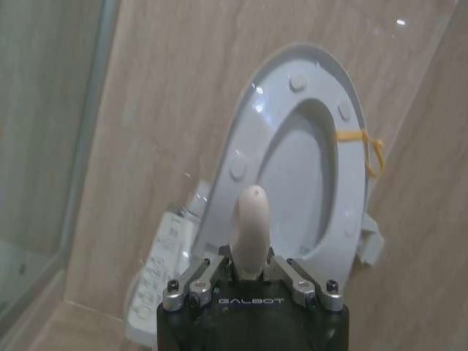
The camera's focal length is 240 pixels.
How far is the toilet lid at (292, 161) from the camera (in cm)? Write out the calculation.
True span ≈ 34.8 cm
Edge pixels: (226, 141), (366, 184)
Apparent span = √((366 - 226)² + (184 - 141)²) = 146 px
Distance = focal length × true span / apparent span = 240 × 34.8 / 146 = 57.2 cm
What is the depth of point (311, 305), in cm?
12.3
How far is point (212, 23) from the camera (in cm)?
76.1
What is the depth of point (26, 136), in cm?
63.6
